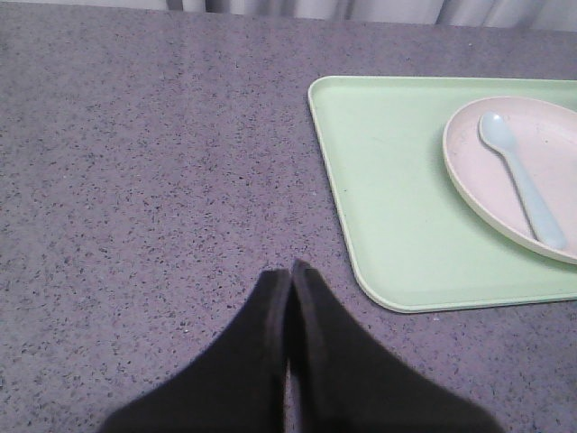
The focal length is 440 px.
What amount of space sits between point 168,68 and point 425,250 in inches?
12.36

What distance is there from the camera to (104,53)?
0.47 metres

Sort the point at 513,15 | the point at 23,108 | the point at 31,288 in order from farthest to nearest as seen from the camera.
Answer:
the point at 513,15 > the point at 23,108 > the point at 31,288

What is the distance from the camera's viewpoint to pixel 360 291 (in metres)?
0.32

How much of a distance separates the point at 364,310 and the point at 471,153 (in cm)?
20.3

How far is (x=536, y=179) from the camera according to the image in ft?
1.34

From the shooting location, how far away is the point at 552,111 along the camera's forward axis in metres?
0.45

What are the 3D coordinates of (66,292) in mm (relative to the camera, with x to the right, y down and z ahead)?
(-146, 63, 292)

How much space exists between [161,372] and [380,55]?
16.68 inches

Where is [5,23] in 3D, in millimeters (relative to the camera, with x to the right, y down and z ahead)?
(-306, -187, 479)

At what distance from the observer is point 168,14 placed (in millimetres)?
532

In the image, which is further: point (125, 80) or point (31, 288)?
point (125, 80)

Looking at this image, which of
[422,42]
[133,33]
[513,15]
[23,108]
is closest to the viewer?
[23,108]

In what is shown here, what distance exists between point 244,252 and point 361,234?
0.09m

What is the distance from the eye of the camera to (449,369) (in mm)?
290

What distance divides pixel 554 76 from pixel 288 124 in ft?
1.16

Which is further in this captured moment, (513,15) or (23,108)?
(513,15)

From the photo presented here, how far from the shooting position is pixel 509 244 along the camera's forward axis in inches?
14.21

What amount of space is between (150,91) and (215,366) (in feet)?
1.33

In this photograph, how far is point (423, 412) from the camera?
5.9 cm

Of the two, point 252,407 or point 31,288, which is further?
point 31,288

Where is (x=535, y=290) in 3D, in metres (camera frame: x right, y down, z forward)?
(0.185, 0.071, 0.334)

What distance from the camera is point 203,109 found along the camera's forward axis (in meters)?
0.43
